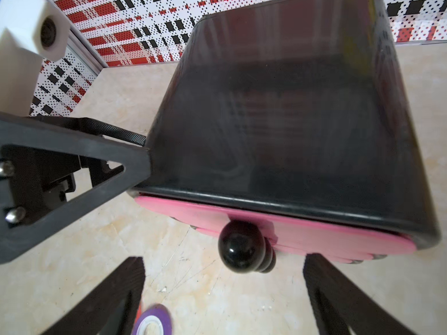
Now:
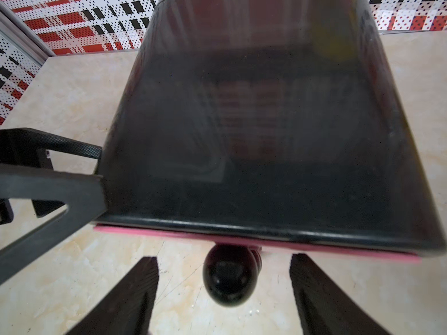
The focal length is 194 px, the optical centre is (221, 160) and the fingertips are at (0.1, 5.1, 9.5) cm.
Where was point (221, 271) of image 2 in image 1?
[234, 242]
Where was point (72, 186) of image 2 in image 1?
[128, 153]
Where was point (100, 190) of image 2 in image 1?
[148, 159]
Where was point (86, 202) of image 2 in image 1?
[137, 166]
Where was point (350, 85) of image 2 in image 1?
[366, 99]
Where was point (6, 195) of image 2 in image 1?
[87, 154]
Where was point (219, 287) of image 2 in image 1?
[232, 256]
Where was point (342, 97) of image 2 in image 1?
[358, 111]
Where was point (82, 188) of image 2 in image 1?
[135, 155]
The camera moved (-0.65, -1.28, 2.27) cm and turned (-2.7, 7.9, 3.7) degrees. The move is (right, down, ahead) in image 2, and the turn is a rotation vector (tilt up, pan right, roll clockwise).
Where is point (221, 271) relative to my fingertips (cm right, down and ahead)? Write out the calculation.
Same point in image 1: (234, 242)
Lens distortion: small
With the camera's turn undone = (234, 242) rotated by (2.7, -7.9, -3.7) degrees = (212, 231)
Shift in y = 231 - 271 = -40 px
Pixels from centre = 231 - 160 = 71 px
Depth = (focal length * move down - pixels from centre * move ahead) / shift = (194 * (-1.28) - 71 * 2.27) / (-40) = (-248.32 - 161.17) / (-40) = -409.49 / (-40) = 10.2 cm
Right of the camera ~ 0.0 cm
Down from the camera ~ 5.5 cm
Offset = (right, down, depth) - fingertips = (0.0, 5.5, 10.2) - (0.1, 5.1, 9.5) = (-0.1, 0.4, 0.7) cm
Between the fingers? yes
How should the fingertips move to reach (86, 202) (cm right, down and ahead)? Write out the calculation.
Same point in image 1: (137, 166)
Lens distortion: small, but non-square pixels can throw off triangulation
Estimated depth ~ 9.6 cm
Right of the camera = (x - centre x) * depth / focal length = (86 - 221) * 9.6 / 194 = -6.7 cm
Down from the camera = (y - centre y) * depth / focal length = (202 - 160) * 9.6 / 194 = 2.1 cm
Offset = (right, down, depth) - fingertips = (-6.7, 2.1, 9.6) - (0.1, 5.1, 9.5) = (-6.8, -3.0, 0.1) cm
Between the fingers? no
